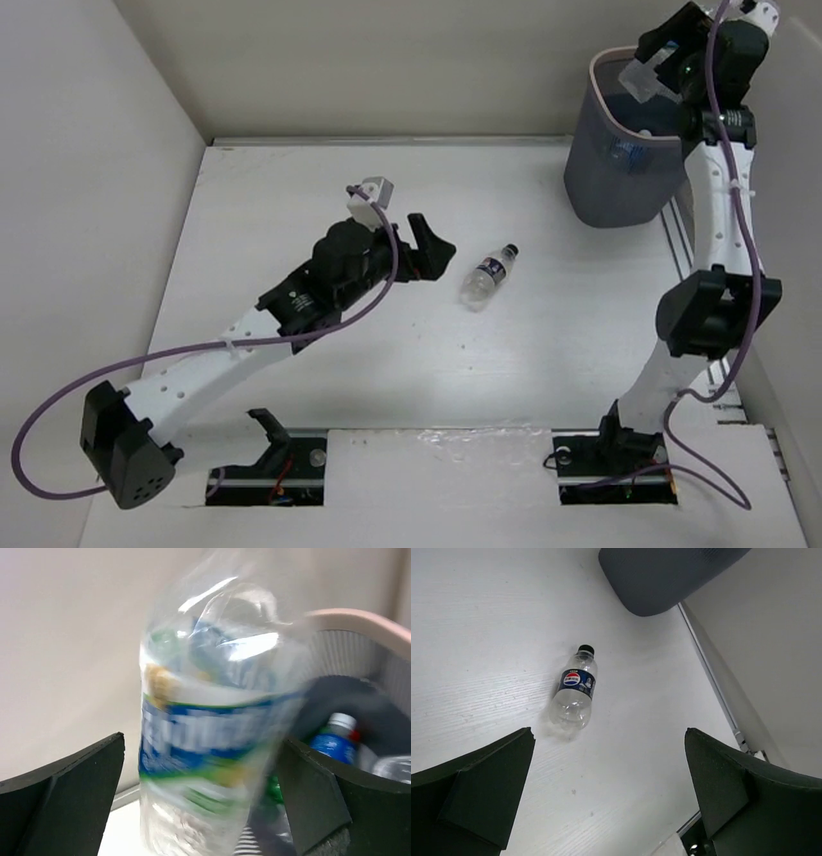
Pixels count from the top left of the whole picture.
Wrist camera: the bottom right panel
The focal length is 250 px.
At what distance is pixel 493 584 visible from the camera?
417mm

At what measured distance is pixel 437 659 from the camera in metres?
0.339

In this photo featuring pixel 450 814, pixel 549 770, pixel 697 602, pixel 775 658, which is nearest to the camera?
pixel 450 814

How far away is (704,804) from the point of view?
4.63 inches

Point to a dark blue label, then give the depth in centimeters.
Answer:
(578, 681), 38.7 centimeters

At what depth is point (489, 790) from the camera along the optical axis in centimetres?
9.8

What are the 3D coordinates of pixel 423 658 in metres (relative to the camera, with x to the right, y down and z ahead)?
(-0.259, -0.063, 0.331)

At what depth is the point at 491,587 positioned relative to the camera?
16.23 inches

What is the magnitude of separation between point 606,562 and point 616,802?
50.7 centimetres

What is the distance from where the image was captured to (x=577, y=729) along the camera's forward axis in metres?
0.387

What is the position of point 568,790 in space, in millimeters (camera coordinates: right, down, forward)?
(-76, 131, 385)

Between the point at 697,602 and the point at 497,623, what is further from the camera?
the point at 697,602

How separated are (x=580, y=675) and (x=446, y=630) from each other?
19.9 centimetres

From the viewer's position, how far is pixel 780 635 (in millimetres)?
615

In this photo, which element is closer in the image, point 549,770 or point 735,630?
point 549,770

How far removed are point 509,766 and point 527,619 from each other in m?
0.378

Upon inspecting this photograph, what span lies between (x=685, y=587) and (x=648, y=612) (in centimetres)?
10.5

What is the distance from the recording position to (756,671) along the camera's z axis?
26.66 inches
